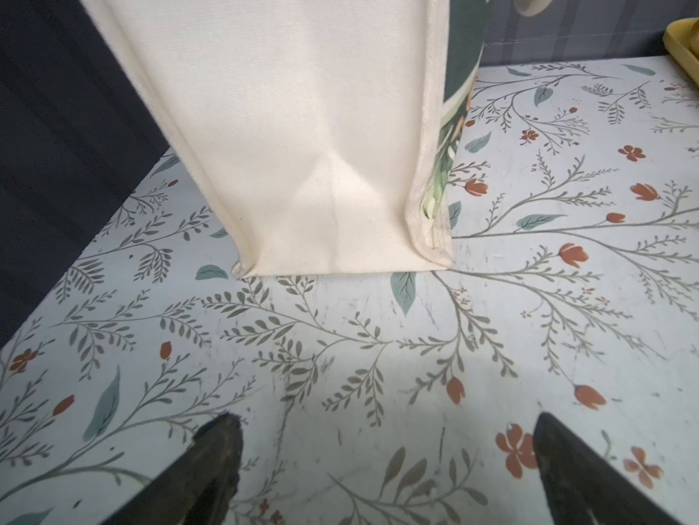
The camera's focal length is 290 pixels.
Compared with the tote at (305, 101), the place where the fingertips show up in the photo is lower.
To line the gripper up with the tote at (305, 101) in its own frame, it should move 0.03 m to the left and 0.09 m up.
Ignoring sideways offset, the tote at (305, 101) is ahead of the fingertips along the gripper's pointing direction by 0.06 m.
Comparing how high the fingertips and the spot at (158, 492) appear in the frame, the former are higher.
